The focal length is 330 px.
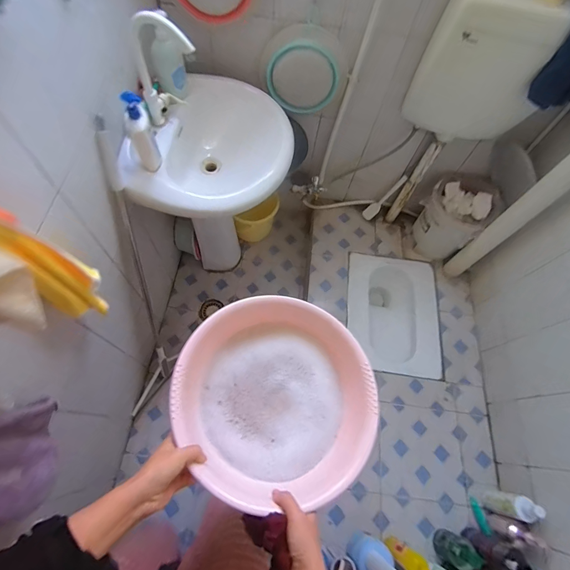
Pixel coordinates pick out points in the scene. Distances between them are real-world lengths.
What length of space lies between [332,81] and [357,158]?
0.318 m

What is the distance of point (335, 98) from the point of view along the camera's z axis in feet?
3.611

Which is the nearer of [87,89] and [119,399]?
[87,89]

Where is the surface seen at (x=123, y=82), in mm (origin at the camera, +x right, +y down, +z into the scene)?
(-394, -493, 768)

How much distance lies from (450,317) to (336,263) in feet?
1.653

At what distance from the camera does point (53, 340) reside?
69.6 cm

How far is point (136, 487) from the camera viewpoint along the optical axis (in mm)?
444

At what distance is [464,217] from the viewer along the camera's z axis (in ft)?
4.233

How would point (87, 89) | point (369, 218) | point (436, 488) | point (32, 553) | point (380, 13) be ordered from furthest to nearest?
point (369, 218) → point (436, 488) → point (380, 13) → point (87, 89) → point (32, 553)

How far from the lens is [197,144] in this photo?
3.257 ft

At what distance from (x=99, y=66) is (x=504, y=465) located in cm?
157.3

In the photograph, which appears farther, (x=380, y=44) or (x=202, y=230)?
(x=202, y=230)

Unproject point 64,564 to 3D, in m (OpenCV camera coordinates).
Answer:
(-0.264, 0.332, 0.387)

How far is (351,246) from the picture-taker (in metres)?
1.458

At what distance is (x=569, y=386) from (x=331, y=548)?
820mm

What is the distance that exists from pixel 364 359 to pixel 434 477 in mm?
772

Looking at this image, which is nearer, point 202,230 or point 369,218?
point 202,230

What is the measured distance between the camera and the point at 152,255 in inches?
47.60

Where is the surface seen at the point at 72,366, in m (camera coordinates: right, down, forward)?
(-0.521, 0.199, 0.785)

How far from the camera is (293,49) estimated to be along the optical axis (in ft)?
3.244

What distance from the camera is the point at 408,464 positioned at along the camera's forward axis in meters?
1.129

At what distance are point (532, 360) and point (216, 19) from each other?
1.384m

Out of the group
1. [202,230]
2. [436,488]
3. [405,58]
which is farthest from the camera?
[202,230]
